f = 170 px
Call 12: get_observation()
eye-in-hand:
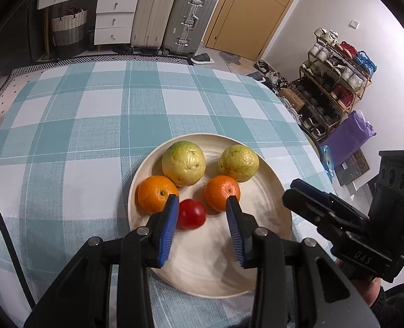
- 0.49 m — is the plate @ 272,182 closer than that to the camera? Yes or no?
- yes
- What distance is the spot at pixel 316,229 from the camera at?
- about 0.226 m
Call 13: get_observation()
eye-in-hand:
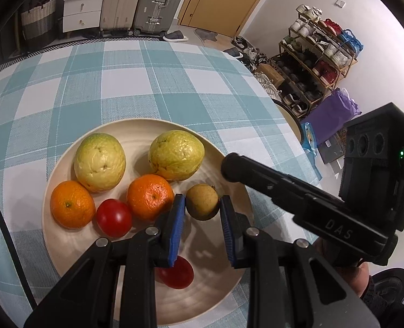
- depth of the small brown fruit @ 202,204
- about 0.116 m
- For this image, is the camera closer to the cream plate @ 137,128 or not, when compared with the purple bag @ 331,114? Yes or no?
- yes
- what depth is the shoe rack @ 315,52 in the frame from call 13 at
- about 0.996 m
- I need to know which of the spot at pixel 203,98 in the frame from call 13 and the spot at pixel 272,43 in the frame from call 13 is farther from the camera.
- the spot at pixel 272,43 in the frame from call 13
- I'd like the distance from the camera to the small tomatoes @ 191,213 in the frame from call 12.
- about 0.149 m
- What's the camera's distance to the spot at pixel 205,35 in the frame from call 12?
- about 1.596 m
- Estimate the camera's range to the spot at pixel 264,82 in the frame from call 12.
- about 1.471 m
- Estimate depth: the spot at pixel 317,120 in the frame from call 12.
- about 1.310 m
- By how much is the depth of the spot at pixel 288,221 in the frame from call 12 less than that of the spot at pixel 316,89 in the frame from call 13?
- 0.962 m
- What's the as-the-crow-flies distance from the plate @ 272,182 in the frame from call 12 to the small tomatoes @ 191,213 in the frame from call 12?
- about 0.132 m
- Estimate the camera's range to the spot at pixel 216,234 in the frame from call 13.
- about 0.160 m
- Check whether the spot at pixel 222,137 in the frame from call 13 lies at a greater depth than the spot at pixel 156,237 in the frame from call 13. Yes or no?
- yes
